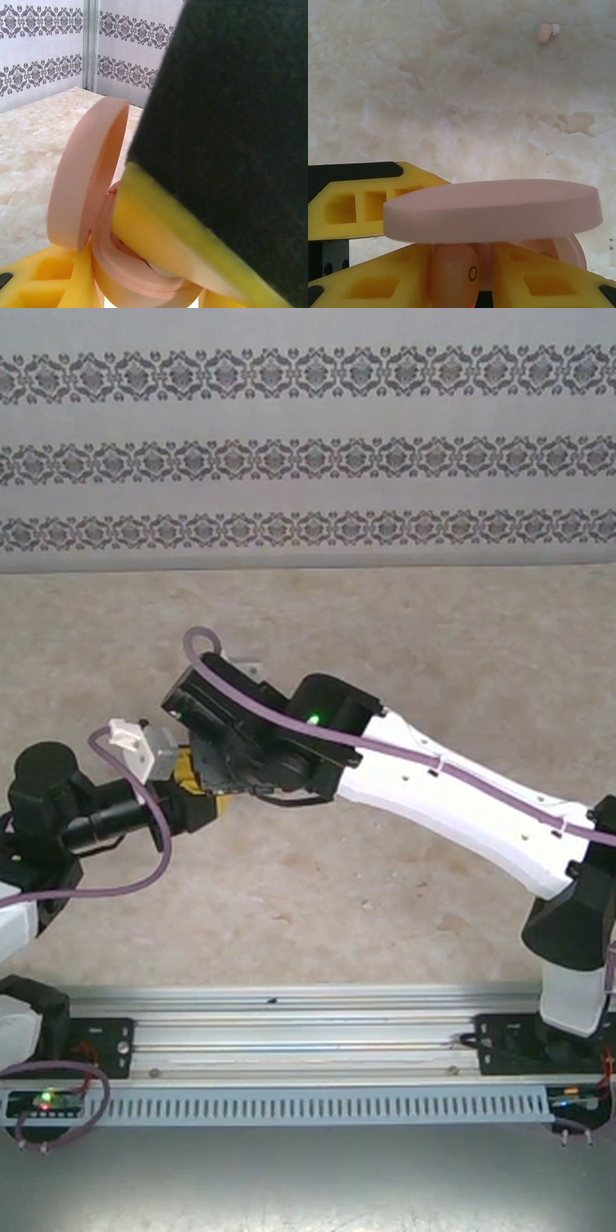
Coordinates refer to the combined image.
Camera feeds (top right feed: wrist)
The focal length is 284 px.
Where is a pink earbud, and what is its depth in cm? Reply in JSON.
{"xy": [451, 276], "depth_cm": 8.0}
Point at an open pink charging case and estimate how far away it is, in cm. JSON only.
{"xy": [493, 210], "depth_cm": 6.1}
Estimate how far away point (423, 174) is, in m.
0.106
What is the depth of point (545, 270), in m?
0.071
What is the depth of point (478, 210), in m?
0.062
